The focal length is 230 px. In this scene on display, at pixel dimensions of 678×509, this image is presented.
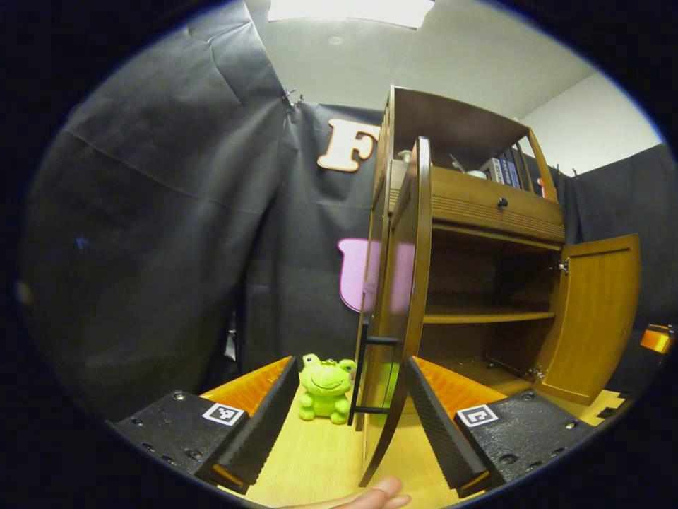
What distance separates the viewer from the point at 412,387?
0.11 meters

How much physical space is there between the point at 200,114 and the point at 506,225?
2.539 feet

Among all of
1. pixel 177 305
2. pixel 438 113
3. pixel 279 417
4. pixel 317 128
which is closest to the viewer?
pixel 279 417

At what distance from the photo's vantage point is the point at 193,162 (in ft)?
1.30

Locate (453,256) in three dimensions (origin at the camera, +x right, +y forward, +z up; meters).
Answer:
(0.372, 0.673, -0.008)

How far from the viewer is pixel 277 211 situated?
70.9cm

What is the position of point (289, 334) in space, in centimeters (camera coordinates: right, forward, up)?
(-16.2, 67.7, -28.9)

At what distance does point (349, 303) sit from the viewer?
28.24 inches

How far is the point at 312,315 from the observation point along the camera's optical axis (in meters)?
0.70

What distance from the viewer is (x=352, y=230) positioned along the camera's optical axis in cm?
75.2

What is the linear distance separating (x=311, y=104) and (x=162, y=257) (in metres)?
0.94

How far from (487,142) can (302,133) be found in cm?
73.7

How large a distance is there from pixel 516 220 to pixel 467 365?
565 millimetres

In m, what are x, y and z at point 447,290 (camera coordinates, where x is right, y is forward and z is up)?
(0.356, 0.674, -0.136)

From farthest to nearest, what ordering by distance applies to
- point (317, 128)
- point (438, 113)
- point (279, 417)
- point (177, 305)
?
point (317, 128), point (438, 113), point (177, 305), point (279, 417)

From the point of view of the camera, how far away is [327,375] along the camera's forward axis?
1.412 feet

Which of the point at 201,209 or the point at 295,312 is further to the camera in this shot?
the point at 295,312

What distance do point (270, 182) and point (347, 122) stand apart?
1.591ft

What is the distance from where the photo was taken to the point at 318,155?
792mm

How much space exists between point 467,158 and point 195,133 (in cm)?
95.8

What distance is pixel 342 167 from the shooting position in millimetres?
793

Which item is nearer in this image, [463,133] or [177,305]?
[177,305]
